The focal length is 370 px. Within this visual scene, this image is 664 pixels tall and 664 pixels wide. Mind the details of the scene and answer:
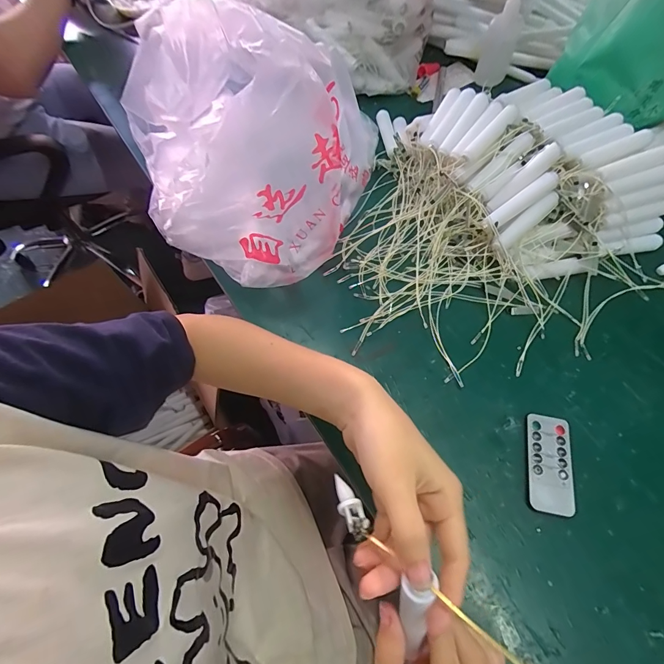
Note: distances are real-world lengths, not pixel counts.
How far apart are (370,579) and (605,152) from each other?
1.610 feet

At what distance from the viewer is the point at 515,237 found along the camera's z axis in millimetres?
401

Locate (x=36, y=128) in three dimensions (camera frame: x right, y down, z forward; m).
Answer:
(-0.702, -0.488, 0.911)

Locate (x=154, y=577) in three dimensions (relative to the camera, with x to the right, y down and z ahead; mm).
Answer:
(-117, 163, 254)

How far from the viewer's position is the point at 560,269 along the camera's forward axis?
41.6 centimetres

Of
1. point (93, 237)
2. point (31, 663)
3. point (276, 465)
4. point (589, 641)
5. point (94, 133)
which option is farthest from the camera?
point (93, 237)

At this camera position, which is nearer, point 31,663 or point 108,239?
point 31,663

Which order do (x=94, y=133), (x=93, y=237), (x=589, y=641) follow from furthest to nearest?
(x=93, y=237)
(x=94, y=133)
(x=589, y=641)

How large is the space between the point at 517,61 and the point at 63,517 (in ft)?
2.63

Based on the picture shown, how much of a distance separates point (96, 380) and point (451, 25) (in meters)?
0.78

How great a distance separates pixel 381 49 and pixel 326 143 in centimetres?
35.7

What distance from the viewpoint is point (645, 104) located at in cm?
47.0

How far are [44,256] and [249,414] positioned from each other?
113.1cm

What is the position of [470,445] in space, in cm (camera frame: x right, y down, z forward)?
(13.0, 10.6, 34.4)

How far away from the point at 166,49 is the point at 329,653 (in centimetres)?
67.8

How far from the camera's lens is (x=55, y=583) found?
18.8 centimetres

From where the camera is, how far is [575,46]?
0.50m

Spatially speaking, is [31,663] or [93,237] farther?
[93,237]

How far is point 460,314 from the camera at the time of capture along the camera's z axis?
1.335 ft

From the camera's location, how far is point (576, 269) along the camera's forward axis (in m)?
0.41

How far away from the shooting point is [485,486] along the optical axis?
32.8 centimetres

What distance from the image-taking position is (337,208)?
1.273 feet

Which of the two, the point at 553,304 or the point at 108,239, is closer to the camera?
the point at 553,304
